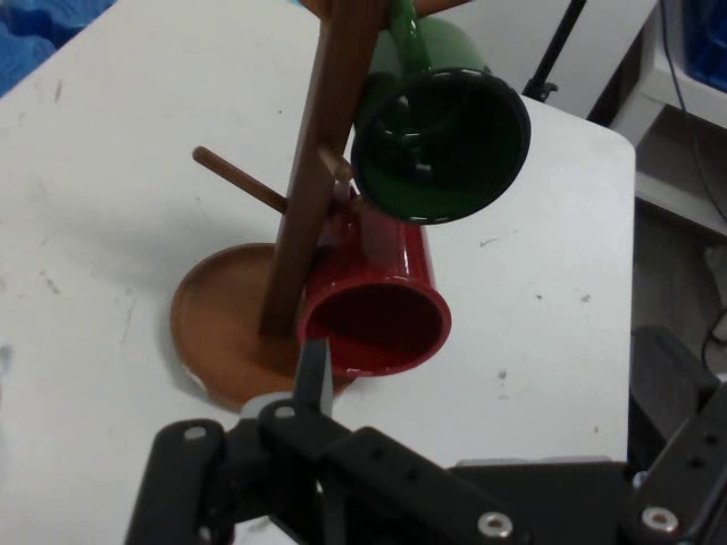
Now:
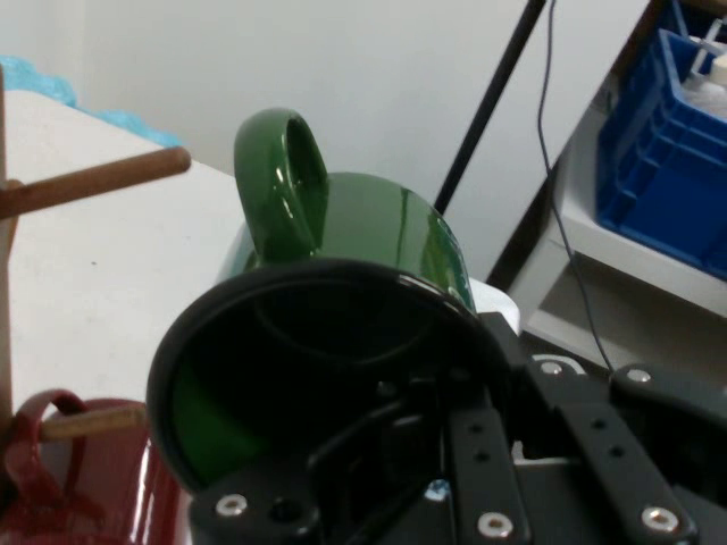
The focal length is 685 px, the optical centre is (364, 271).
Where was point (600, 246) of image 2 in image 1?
[690, 98]
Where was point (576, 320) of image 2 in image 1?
[659, 174]
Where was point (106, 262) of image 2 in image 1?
[287, 112]
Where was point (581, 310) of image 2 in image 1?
[663, 164]
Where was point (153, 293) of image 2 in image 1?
hidden
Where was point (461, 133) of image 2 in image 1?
out of view
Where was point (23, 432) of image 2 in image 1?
[337, 206]
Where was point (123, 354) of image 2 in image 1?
hidden
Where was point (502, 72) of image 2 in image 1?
out of view
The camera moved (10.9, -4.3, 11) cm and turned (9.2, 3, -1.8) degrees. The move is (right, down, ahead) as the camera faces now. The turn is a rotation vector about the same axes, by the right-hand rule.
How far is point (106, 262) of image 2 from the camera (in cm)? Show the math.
Same point in image 1: (287, 112)
Lens distortion: small
Corrected for the turn = (287, 112) rotated by (-9.2, -3, 1.8) degrees = (256, 221)
Disparity in x = 256 - 106 = 150 px
Pixels from centre = 256 - 364 = -108 px
Depth = (focal length × move right - pixels from centre × move ahead) / disparity = (685 × 10.9 - (-108) × 11) / 150 = (7466.5 - (-1188)) / 150 = 8654.5 / 150 = 57.7 cm
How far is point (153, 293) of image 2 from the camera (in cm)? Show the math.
Same point in image 1: hidden, so can't triangulate
Estimated depth ≈ 57.9 cm
